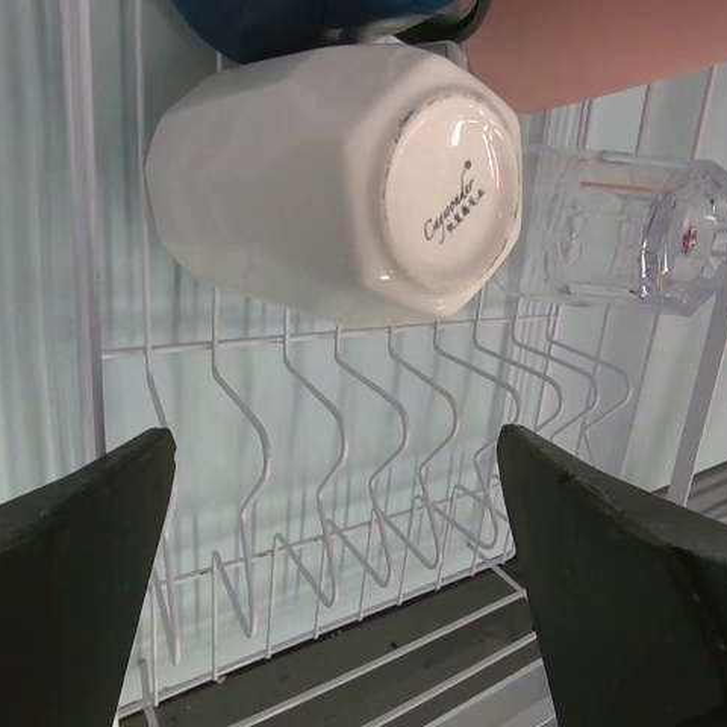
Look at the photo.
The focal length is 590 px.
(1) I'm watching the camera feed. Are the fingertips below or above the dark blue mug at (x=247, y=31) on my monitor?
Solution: In the picture, the fingertips are below the dark blue mug at (x=247, y=31).
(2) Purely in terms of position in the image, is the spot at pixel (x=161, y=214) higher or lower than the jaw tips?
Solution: The spot at pixel (x=161, y=214) is higher in the image.
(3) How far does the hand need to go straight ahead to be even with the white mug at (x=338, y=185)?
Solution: Roughly 3.5 centimetres.
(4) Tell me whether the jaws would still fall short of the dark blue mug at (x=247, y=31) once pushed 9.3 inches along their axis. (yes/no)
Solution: No.
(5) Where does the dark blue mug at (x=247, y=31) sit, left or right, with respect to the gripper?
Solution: My answer: left.
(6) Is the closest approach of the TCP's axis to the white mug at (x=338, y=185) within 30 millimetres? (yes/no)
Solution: No.
